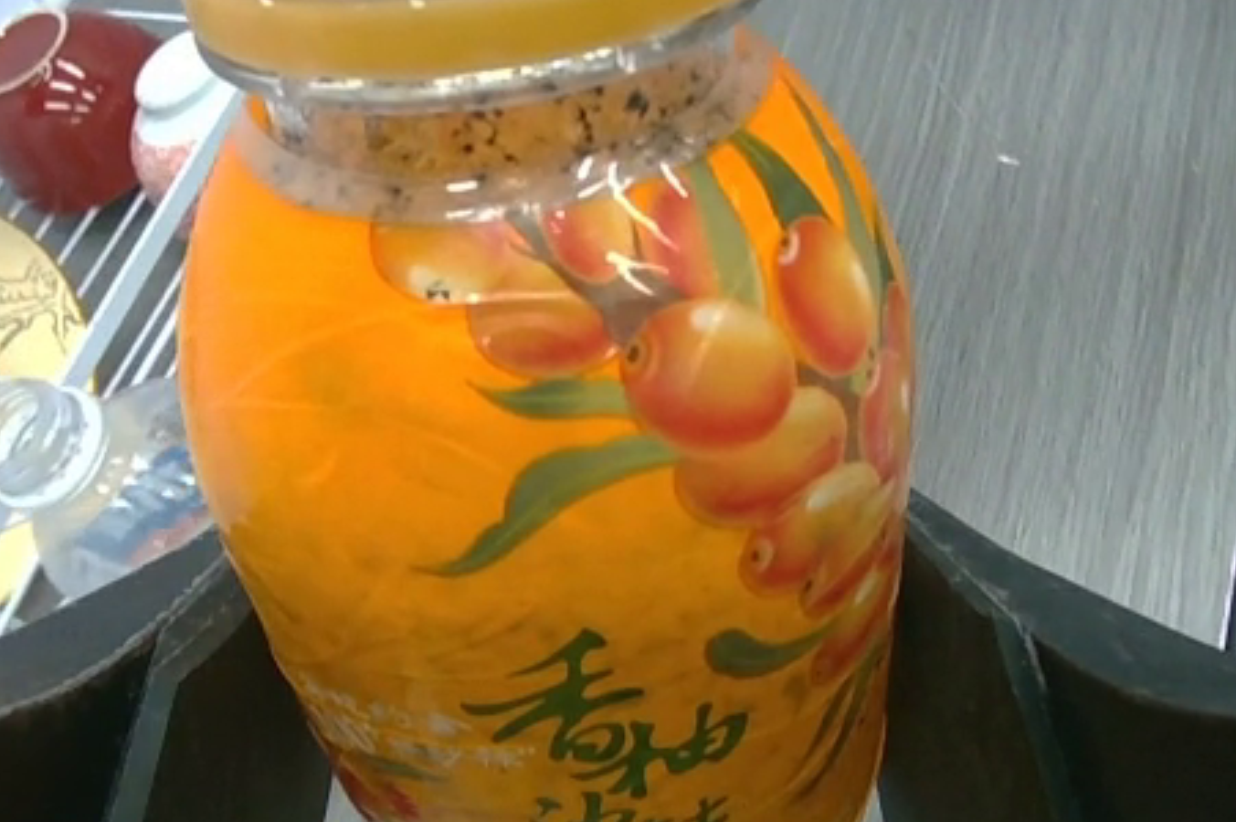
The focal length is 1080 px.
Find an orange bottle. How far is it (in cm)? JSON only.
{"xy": [549, 352], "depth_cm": 7.2}
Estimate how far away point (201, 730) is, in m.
0.08
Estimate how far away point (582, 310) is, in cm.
7.2
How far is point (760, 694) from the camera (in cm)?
8.9
